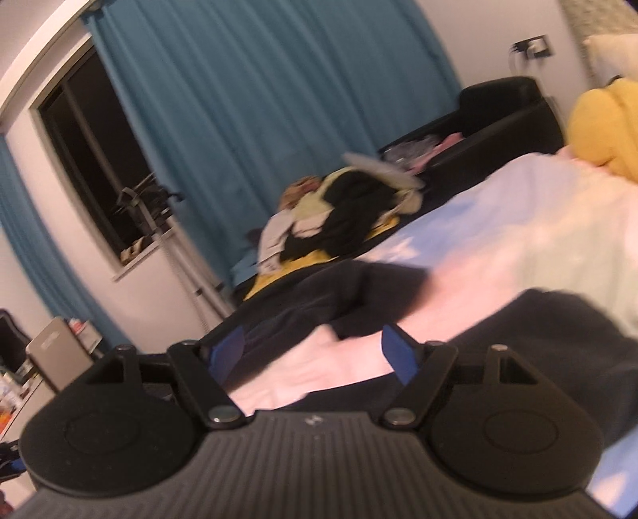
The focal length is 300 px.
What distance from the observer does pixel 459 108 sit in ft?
4.425

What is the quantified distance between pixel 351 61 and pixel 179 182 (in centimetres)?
106.9

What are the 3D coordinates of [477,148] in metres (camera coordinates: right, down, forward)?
(0.515, -0.347, 0.790)

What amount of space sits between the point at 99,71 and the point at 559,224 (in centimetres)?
221.2

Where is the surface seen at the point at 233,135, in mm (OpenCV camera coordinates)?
(-406, -613, 1363)

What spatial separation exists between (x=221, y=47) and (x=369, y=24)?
0.776 m

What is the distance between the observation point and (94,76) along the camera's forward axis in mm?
1207

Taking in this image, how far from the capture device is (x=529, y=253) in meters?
0.336

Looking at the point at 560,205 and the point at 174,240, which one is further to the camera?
the point at 174,240

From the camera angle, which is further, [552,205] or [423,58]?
[423,58]

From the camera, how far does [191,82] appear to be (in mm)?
1221

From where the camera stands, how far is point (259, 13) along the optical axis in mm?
1109

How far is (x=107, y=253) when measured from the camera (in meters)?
1.582

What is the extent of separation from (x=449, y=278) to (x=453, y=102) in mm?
1475

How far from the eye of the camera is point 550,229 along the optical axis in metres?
0.338

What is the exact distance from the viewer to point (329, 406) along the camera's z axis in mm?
302

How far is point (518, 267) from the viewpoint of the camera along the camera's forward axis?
0.332m

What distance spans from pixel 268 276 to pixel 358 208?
0.447m

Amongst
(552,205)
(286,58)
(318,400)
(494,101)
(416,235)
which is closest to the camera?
(318,400)

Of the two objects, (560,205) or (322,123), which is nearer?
(560,205)

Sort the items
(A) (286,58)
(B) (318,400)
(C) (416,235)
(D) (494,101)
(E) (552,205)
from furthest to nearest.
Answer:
(A) (286,58) > (D) (494,101) > (C) (416,235) > (E) (552,205) > (B) (318,400)

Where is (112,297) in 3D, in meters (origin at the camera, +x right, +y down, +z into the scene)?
(-1.342, 0.260, 1.639)

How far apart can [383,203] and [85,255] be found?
1.820 m
